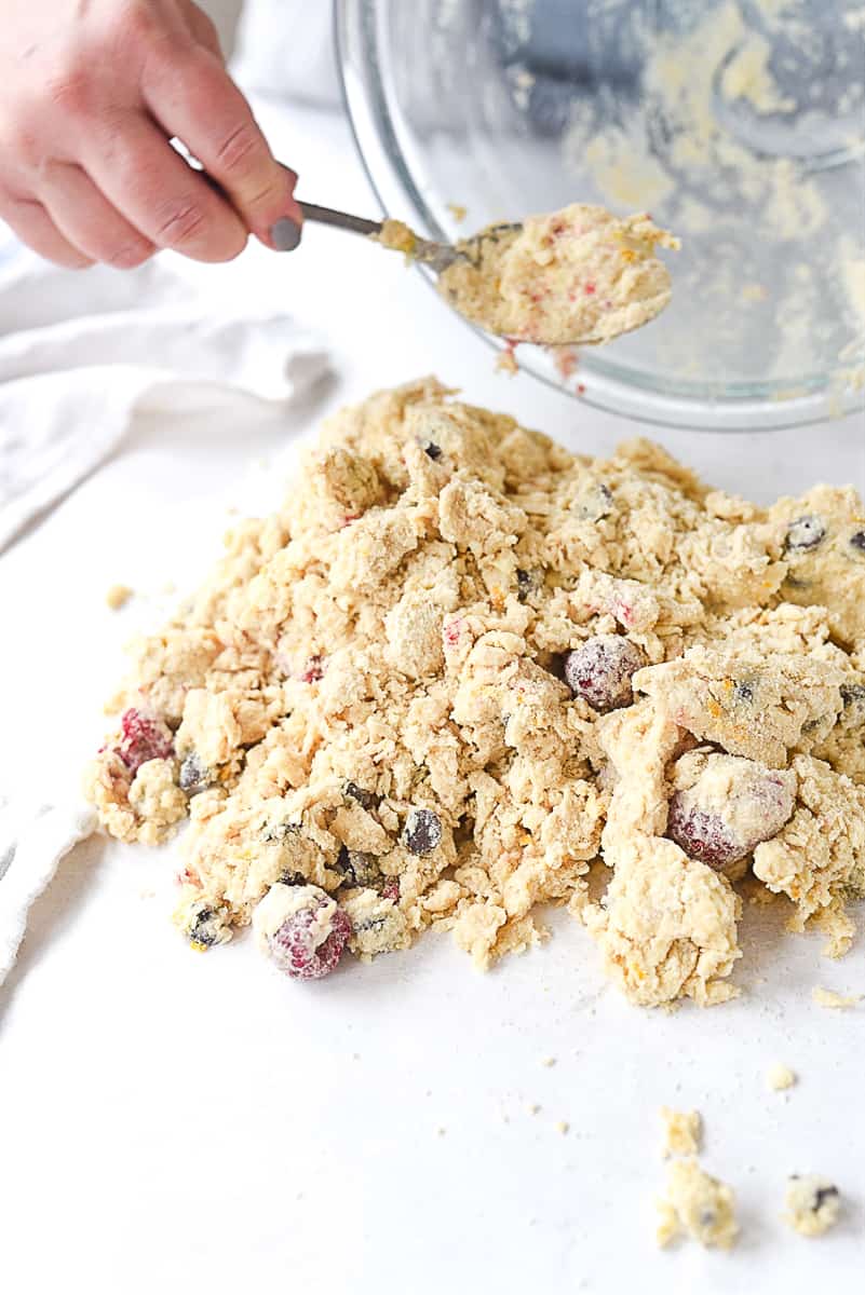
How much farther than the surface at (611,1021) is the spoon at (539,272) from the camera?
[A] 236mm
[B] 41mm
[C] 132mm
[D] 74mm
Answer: [D] 74mm
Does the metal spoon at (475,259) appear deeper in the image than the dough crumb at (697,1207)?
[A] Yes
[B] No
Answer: [A] Yes
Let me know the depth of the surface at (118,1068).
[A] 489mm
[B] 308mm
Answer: [A] 489mm
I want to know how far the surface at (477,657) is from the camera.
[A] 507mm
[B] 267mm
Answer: [A] 507mm
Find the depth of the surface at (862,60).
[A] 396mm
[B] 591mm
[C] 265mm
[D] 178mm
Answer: [B] 591mm
